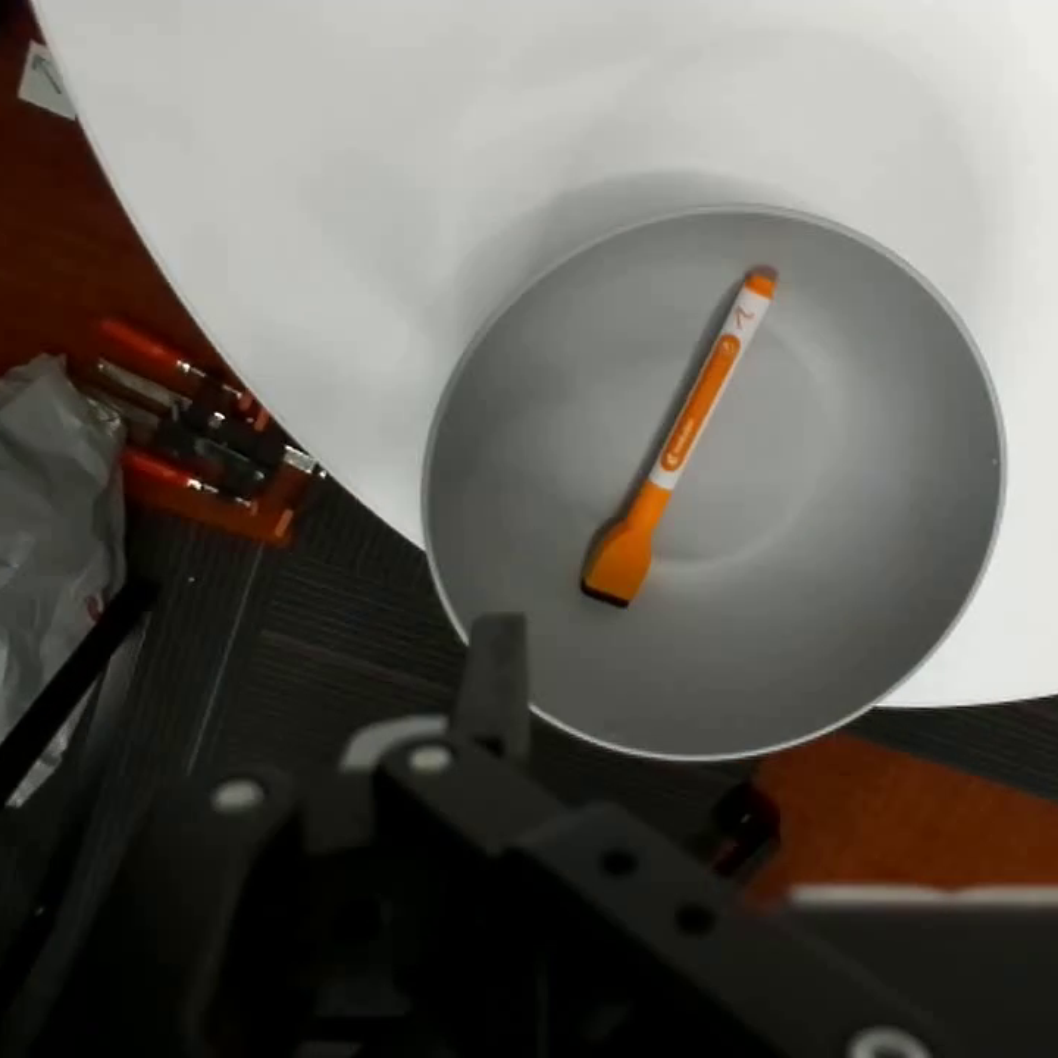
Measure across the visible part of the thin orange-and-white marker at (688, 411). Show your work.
Physical size ~ 11.8 cm
Edges: (601, 600), (755, 270)
Size in pixels = sqrt((755 - 601)**2 + (600 - 270)**2) = 364 px
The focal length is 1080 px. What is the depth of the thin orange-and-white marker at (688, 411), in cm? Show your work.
Depth = focal length * physical size / size in pixels = 1080 * 11.8 / 364 = 35.0 cm
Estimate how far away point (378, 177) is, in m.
0.331
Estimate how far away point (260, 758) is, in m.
1.359
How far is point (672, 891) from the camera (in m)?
0.088
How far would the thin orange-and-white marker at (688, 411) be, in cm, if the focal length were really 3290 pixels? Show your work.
Depth = focal length * physical size / size in pixels = 3290 * 11.8 / 364 = 106.7 cm
